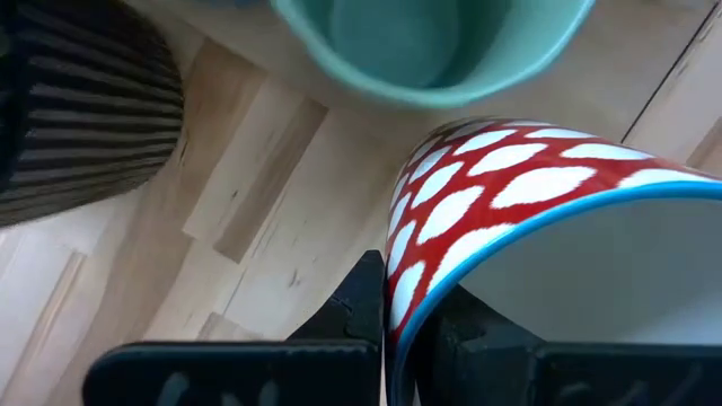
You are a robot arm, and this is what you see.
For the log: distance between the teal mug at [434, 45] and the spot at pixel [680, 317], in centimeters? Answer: Approximately 15.1 cm.
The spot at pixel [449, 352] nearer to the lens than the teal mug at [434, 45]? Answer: yes
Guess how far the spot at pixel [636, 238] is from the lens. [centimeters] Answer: Close to 10.4 cm.
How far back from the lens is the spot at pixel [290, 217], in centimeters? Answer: Maybe 24.3 cm.
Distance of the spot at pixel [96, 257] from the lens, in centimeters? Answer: I'd estimate 24.4 cm.
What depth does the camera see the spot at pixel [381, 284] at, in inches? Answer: Roughly 3.2 in from the viewpoint.
